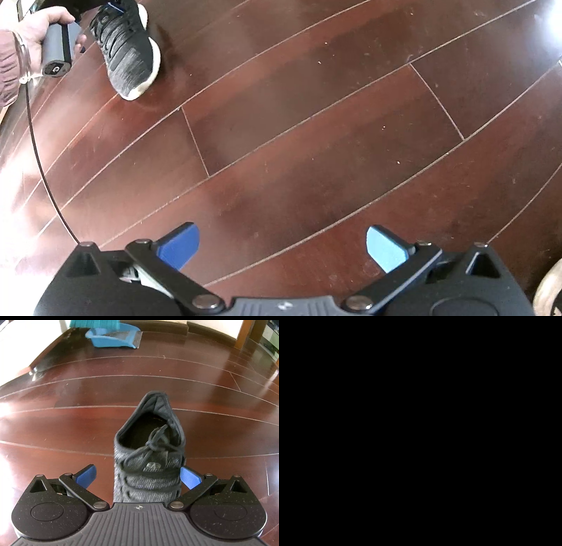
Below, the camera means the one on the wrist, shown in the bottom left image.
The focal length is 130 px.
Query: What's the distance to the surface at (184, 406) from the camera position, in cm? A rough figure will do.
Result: ~27 cm
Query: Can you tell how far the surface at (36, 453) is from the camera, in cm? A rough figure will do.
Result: ~22 cm
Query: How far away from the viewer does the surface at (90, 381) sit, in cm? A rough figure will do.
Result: ~31 cm
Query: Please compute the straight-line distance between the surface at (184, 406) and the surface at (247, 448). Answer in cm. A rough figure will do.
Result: ~18 cm
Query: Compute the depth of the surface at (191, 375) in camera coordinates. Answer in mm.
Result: ~319 mm
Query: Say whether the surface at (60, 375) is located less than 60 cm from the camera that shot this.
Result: yep
